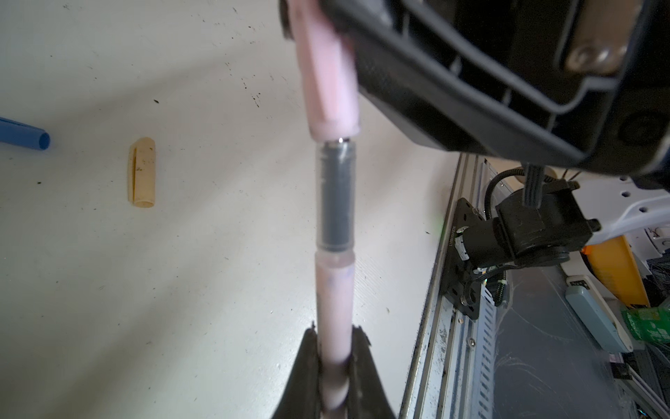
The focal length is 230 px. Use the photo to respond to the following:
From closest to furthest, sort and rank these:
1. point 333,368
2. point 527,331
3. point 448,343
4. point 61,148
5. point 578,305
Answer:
point 333,368, point 61,148, point 448,343, point 527,331, point 578,305

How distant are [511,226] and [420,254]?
117 mm

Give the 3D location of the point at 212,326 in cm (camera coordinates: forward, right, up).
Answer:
(18.4, -9.6, -8.7)

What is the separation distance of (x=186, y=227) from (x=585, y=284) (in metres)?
0.759

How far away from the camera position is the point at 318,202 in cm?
5.8

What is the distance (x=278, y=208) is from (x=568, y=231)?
317mm

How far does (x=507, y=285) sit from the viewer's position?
0.406 metres

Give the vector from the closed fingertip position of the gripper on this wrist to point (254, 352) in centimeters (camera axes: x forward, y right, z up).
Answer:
(9.8, -6.5, -5.9)

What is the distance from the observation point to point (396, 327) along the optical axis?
27.0 centimetres

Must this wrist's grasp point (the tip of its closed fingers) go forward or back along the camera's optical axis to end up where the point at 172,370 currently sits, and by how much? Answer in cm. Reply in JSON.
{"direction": "forward", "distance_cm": 6.9}

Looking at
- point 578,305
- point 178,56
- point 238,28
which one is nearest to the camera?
point 178,56

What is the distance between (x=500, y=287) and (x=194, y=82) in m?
0.518

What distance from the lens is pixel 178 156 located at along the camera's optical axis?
21.9 centimetres

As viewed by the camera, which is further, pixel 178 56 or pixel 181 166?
pixel 178 56

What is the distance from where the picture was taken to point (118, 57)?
225 mm

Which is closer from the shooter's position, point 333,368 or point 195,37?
point 333,368

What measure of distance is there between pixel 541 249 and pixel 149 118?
1.438 feet

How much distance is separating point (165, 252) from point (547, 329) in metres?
0.600

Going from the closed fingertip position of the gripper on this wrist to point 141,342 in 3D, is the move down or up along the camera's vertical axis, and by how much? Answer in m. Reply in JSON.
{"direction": "down", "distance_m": 0.035}

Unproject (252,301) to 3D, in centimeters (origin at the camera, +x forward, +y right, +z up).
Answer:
(20.5, -7.2, -7.6)

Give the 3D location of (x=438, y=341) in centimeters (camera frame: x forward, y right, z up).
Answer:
(28.9, 12.8, -15.3)

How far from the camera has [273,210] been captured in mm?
247

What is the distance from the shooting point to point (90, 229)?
0.169 m

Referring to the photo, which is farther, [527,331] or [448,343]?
[527,331]

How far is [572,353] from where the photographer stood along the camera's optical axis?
1.436 feet

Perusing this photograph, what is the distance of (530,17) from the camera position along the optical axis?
0.209ft

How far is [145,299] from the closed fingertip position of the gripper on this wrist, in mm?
157
